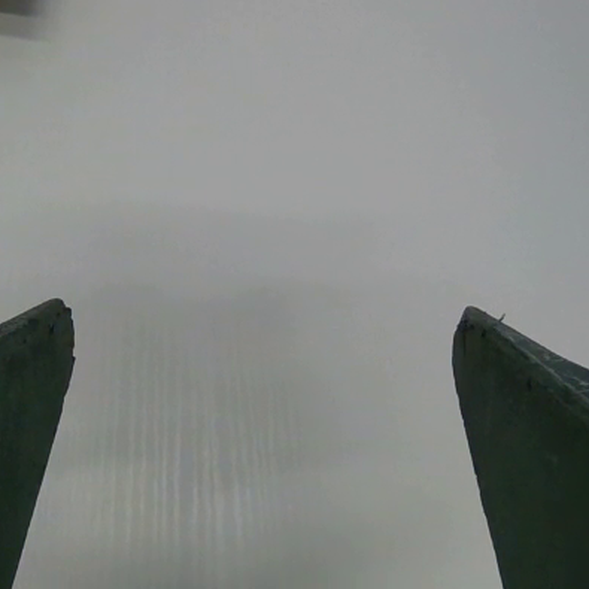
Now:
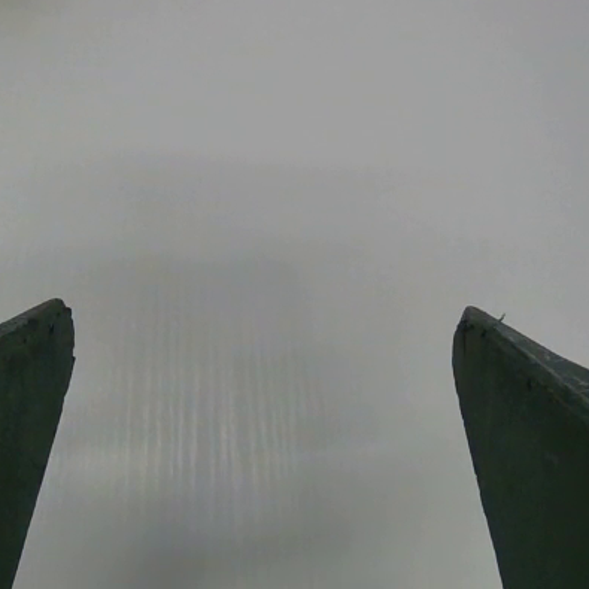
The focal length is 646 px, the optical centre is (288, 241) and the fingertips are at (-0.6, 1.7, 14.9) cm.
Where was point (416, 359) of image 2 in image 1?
[396, 386]
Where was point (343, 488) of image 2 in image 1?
[327, 505]
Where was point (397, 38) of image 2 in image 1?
[371, 90]
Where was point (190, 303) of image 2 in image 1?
[175, 334]
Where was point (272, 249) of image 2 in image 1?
[255, 285]
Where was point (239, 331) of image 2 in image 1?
[223, 360]
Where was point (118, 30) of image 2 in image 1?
[106, 78]
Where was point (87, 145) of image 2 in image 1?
[77, 186]
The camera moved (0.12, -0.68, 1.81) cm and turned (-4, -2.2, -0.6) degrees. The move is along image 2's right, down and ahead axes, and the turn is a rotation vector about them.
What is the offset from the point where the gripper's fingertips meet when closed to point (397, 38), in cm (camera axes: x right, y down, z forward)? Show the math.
Same point in image 1: (371, 90)
Lens distortion: small
Without the rotation = (371, 90) rotated by (4, 2.2, 0.6) degrees = (400, 42)
Parallax in y = 42 - 38 = 4 px, too small to triangulate
Estimated depth ≈ 36.2 cm
Right of the camera = (x - centre x) · depth / focal length = (397 - 288) · 36.2 / 646 = 6.1 cm
Down from the camera = (y - centre y) · depth / focal length = (38 - 241) · 36.2 / 646 = -11.4 cm
Offset = (right, down, depth) - fingertips = (6.1, -11.4, 36.2) - (-0.6, 1.7, 14.9) = (6.7, -13.1, 21.3) cm
Would the fingertips close on that exact spot? no
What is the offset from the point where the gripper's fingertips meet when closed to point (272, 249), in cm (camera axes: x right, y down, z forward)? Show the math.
Same point in image 1: (255, 285)
Lens distortion: small
Without the rotation = (255, 285) rotated by (4, 2.2, 0.6) degrees = (280, 240)
Parallax in y = 240 - 249 = -9 px, too small to triangulate
Estimated depth ≈ 29.1 cm
Right of the camera = (x - centre x) · depth / focal length = (272 - 288) · 29.1 / 646 = -0.7 cm
Down from the camera = (y - centre y) · depth / focal length = (249 - 241) · 29.1 / 646 = 0.4 cm
Offset = (right, down, depth) - fingertips = (-0.7, 0.4, 29.1) - (-0.6, 1.7, 14.9) = (-0.1, -1.3, 14.2) cm
Would the fingertips close on that exact spot? no
